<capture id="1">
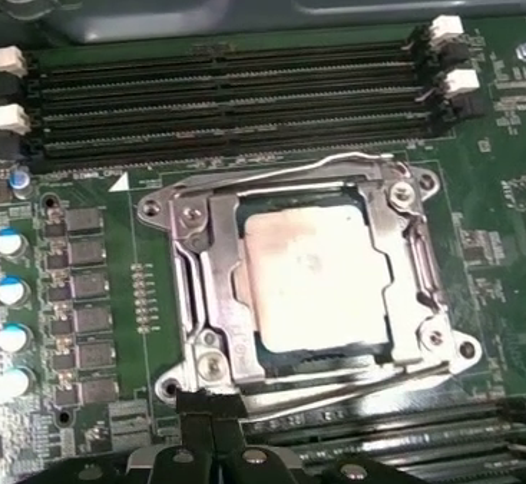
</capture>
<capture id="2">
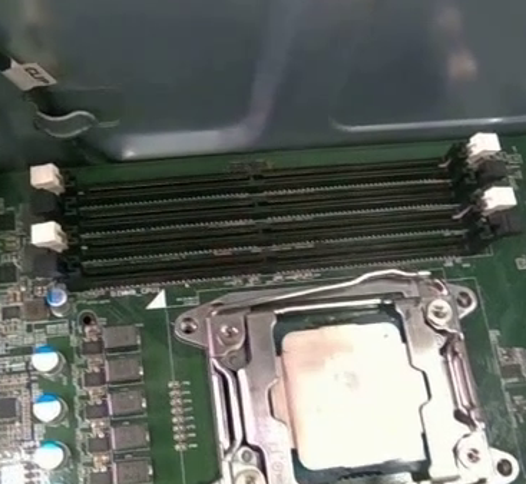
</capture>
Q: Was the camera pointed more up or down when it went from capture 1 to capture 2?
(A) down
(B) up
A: B
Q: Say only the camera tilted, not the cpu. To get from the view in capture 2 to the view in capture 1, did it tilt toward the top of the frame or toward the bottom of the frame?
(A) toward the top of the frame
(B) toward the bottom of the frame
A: B
